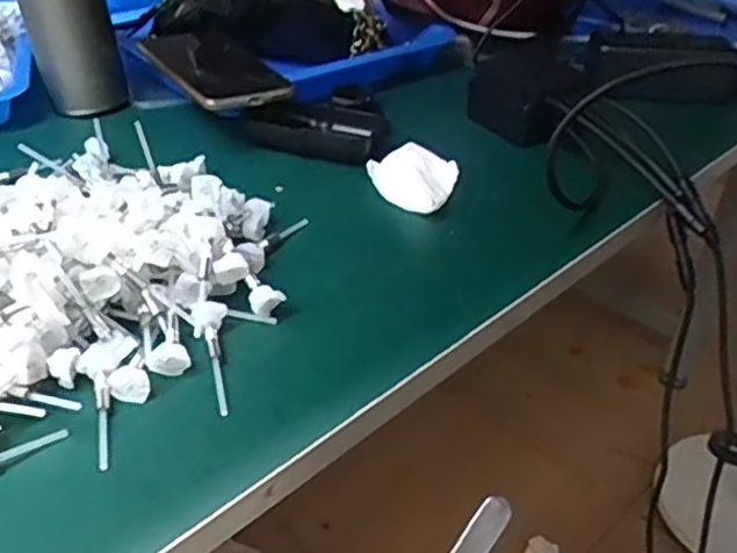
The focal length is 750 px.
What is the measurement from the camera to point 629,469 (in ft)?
3.765

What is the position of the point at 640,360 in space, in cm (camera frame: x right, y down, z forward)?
(47.9, 14.9, 132.0)

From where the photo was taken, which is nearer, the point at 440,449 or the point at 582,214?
the point at 582,214

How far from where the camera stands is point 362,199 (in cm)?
53.0

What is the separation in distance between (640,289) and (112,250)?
1081 mm

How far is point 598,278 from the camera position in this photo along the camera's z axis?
129.7 centimetres

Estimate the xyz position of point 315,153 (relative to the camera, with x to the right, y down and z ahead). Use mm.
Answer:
(-40, -92, 560)

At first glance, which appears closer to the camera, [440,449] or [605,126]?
[605,126]

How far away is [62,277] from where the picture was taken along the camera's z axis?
0.355 m

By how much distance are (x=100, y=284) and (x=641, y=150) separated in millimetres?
364

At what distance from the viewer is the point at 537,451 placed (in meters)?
1.200

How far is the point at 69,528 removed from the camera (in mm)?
303

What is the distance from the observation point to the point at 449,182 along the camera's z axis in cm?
52.4

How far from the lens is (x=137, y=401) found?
362 mm

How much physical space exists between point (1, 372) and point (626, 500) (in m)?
0.969

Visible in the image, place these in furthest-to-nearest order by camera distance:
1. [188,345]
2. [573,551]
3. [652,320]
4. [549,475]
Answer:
[652,320]
[549,475]
[573,551]
[188,345]

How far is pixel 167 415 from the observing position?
1.164ft

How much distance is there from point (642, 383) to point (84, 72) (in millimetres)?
978

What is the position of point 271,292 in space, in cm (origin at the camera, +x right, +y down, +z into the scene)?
(-5.3, 0.9, 41.0)

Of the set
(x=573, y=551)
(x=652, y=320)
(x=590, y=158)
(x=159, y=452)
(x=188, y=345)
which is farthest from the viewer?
(x=652, y=320)

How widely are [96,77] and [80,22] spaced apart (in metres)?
0.045

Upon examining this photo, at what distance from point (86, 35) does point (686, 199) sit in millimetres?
478
